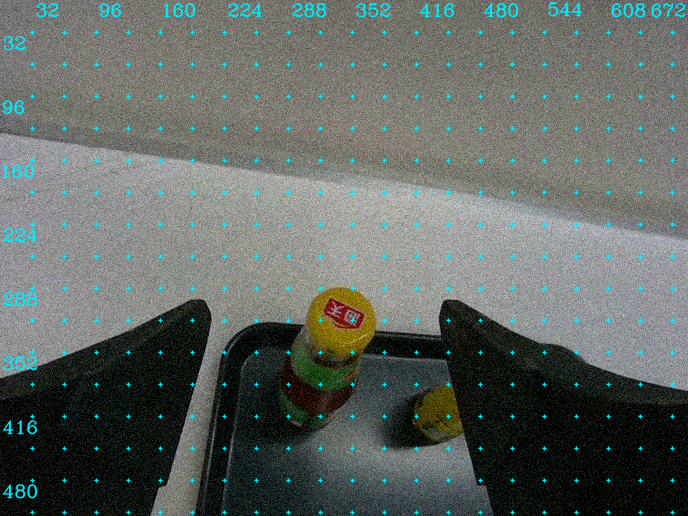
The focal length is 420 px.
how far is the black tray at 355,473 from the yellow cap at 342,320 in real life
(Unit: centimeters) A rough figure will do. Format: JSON {"answer_cm": 20}
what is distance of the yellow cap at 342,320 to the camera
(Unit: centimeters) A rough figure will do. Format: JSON {"answer_cm": 20}
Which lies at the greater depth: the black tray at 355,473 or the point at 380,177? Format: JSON {"answer": "point at 380,177"}
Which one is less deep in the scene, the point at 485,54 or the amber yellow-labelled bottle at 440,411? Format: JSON {"answer": "amber yellow-labelled bottle at 440,411"}
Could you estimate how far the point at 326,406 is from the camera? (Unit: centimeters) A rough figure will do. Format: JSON {"answer_cm": 26}
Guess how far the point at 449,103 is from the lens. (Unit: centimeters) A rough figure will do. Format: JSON {"answer_cm": 41}
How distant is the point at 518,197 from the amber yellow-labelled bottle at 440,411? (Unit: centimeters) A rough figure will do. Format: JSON {"answer_cm": 33}
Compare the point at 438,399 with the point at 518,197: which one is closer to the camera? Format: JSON {"answer": "point at 438,399"}
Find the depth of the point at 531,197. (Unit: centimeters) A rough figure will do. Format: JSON {"answer_cm": 53}
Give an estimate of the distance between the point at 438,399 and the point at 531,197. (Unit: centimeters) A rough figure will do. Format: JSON {"answer_cm": 34}
